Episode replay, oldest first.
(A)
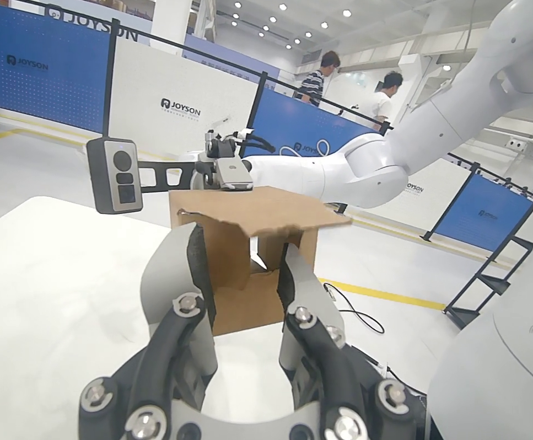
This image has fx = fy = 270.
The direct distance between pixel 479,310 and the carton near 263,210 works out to 292.4 cm.
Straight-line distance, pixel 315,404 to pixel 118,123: 324.3 cm.
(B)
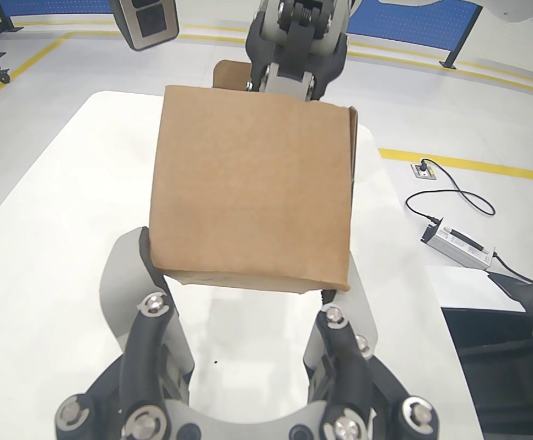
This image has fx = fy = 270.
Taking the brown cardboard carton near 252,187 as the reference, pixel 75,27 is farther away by 242.2 cm.
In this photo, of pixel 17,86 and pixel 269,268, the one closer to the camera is pixel 269,268.
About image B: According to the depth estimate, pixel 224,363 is 24.7 cm from the camera.
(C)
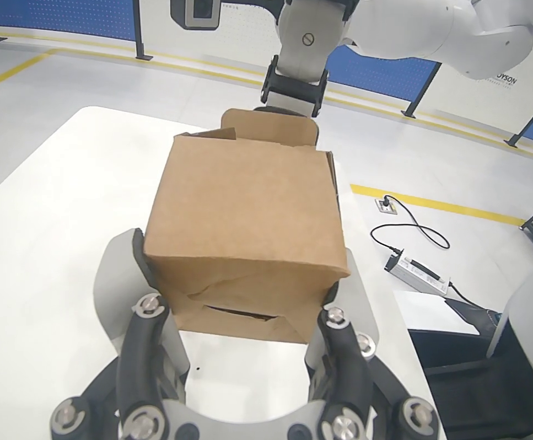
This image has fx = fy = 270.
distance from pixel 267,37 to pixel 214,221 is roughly 299.7 cm
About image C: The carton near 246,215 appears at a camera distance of 10.4 cm.
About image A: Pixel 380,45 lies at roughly 545.0 cm from the camera.
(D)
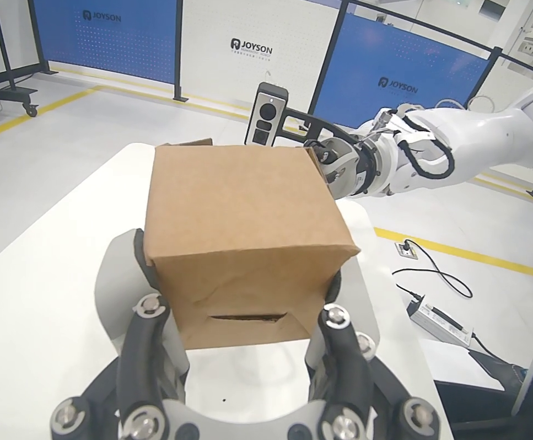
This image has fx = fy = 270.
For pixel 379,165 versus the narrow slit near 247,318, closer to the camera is the narrow slit near 247,318.
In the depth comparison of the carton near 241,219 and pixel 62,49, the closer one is the carton near 241,219.
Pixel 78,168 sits 153.5 cm from the camera.
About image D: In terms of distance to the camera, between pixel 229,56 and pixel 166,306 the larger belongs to pixel 229,56.
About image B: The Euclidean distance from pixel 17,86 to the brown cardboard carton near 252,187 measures 257.9 cm.
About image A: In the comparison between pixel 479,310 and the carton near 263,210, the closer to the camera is the carton near 263,210.
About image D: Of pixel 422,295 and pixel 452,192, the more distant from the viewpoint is pixel 452,192.
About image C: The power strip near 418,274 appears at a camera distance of 122.3 cm.
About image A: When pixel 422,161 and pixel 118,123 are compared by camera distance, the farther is pixel 118,123.
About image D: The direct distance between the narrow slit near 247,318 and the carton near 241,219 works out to 4.9 cm.
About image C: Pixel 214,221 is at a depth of 10.1 cm.
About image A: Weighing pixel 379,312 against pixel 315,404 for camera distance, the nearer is pixel 315,404.
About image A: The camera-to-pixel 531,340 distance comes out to 27.1 cm.
